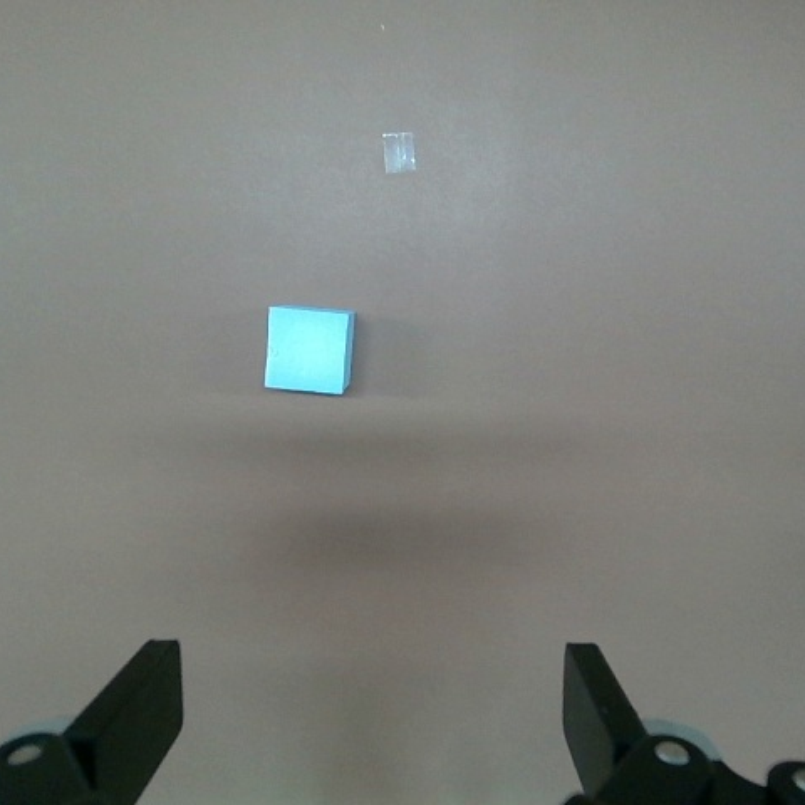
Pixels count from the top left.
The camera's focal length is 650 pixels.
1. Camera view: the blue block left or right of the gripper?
Left
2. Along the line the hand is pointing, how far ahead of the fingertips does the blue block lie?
33.4 cm
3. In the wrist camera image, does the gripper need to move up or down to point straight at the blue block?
Up
